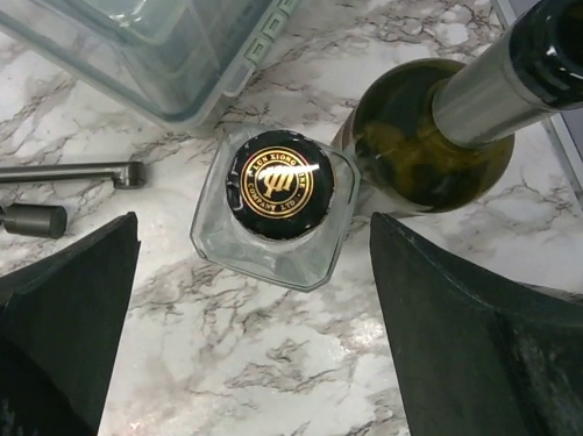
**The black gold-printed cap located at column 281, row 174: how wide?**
About 0.027 m

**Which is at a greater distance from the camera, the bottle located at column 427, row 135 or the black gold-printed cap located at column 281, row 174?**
The bottle

